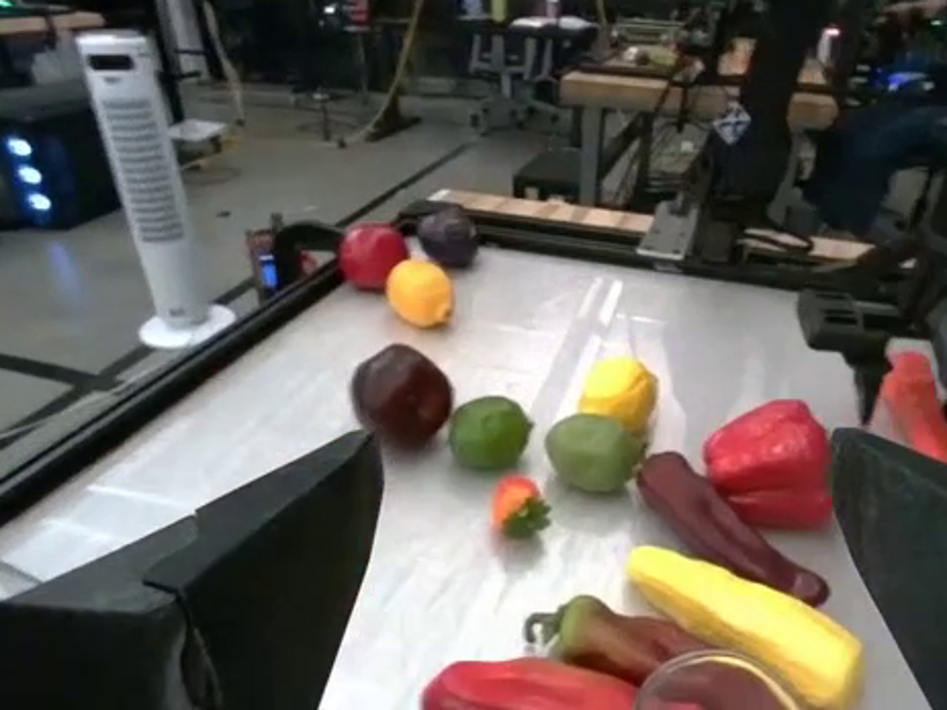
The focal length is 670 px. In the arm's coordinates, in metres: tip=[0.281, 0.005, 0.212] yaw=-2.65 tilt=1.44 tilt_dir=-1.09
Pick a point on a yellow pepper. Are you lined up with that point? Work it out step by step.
Yellow pepper: pixel (743, 612)
Going straight down, the gripper lands: below the image
Offset right in the image ≈ 0.096 m
Offset up in the image ≈ 0.131 m
Image right, in the arm's axes = (cos(yaw), sin(yaw)) = (cos(-2.65), sin(-2.65)) = (-0.882, -0.472)
Image up, in the arm's axes = (-sin(yaw), cos(yaw)) = (0.472, -0.882)
Move = offset right × image right + offset up × image up = 0.096 × (-0.882, -0.472) + 0.131 × (0.472, -0.882) = (-0.023, -0.161) m
Target = tip + move = (0.281, 0.005) + (-0.023, -0.161) = (0.258, -0.156) m
Distance to move = √((-0.023)² + (-0.161)²) = 0.163 m
Lined up (within 0.02 m)? 0.163 ≥ 0.02, so no
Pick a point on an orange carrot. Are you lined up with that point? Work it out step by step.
Orange carrot: pixel (913, 400)
Going straight down, the gripper lands: below the image
Offset right in the image ≈ 0.257 m
Offset up in the image ≈ 0.302 m
Image right, in the arm's axes = (cos(yaw), sin(yaw)) = (cos(-2.65), sin(-2.65)) = (-0.882, -0.472)
Image up, in the arm's axes = (-sin(yaw), cos(yaw)) = (0.472, -0.882)
Move = offset right × image right + offset up × image up = 0.257 × (-0.882, -0.472) + 0.302 × (0.472, -0.882) = (-0.084, -0.388) m
Target = tip + move = (0.281, 0.005) + (-0.084, -0.388) = (0.197, -0.383) m
Distance to move = √((-0.084)² + (-0.388)²) = 0.397 m
Lined up (within 0.02 m)? 0.397 ≥ 0.02, so no
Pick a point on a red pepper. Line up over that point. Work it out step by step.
Red pepper: pixel (770, 461)
Going straight down, the gripper lands: below the image
Offset right in the image ≈ 0.129 m
Offset up in the image ≈ 0.218 m
Image right, in the arm's axes = (cos(yaw), sin(yaw)) = (cos(-2.65), sin(-2.65)) = (-0.882, -0.472)
Image up, in the arm's axes = (-sin(yaw), cos(yaw)) = (0.472, -0.882)
Move = offset right × image right + offset up × image up = 0.129 × (-0.882, -0.472) + 0.218 × (0.472, -0.882) = (-0.011, -0.253) m
Target = tip + move = (0.281, 0.005) + (-0.011, -0.253) = (0.270, -0.248) m
Distance to move = √((-0.011)² + (-0.253)²) = 0.253 m
Lined up before the move (within 0.02 m)? 0.253 ≥ 0.02, so no
